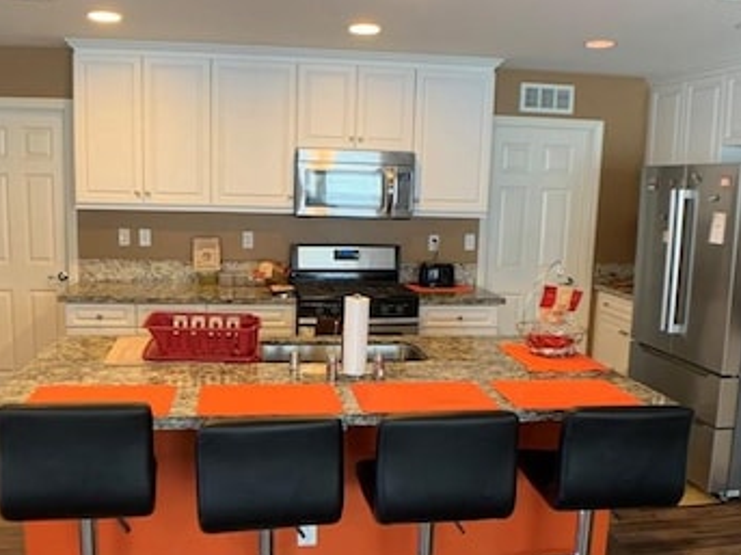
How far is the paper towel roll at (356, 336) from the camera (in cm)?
295.7
